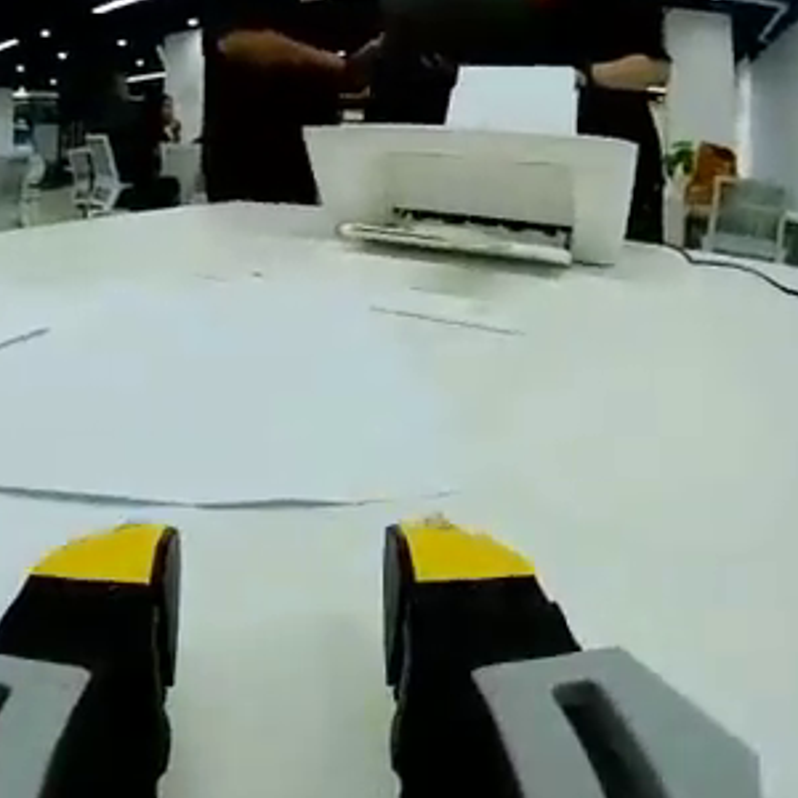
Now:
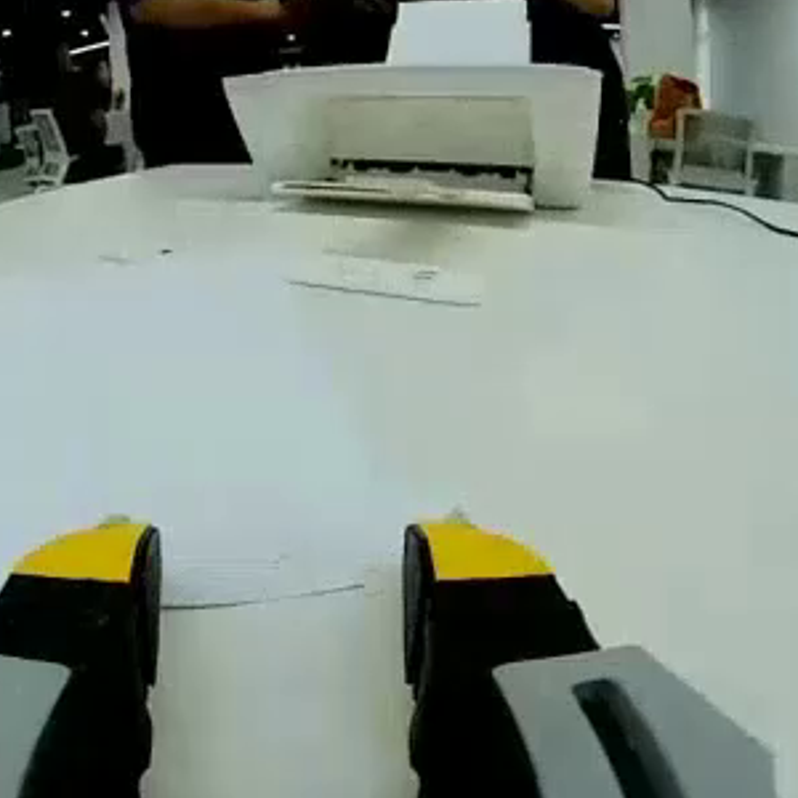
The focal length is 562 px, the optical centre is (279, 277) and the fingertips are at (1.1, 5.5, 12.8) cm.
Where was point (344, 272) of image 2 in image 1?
[400, 308]
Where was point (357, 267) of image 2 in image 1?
[412, 304]
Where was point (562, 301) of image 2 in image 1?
[592, 336]
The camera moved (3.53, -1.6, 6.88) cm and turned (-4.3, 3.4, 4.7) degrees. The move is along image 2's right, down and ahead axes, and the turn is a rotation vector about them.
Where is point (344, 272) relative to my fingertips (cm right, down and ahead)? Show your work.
In image 1: (400, 308)
Lens distortion: too large to triangulate
Depth ≈ 35.1 cm
Right of the camera = (x - centre x) * depth / focal length = (344 - 279) * 35.1 / 562 = 4.1 cm
Down from the camera = (y - centre y) * depth / focal length = (272 - 277) * 35.1 / 562 = -0.3 cm
From the fingertips = (right, down, depth) - fingertips = (4.1, -0.3, 35.1) - (1.1, 5.5, 12.8) = (3.0, -5.8, 22.3) cm
Between the fingers? no
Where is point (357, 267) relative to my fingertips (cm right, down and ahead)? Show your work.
In image 1: (412, 304)
Lens distortion: too large to triangulate
Depth ≈ 35.9 cm
Right of the camera = (x - centre x) * depth / focal length = (357 - 279) * 35.9 / 562 = 5.0 cm
Down from the camera = (y - centre y) * depth / focal length = (267 - 277) * 35.9 / 562 = -0.6 cm
From the fingertips = (right, down, depth) - fingertips = (5.0, -0.6, 35.9) - (1.1, 5.5, 12.8) = (3.9, -6.1, 23.1) cm
Between the fingers? no
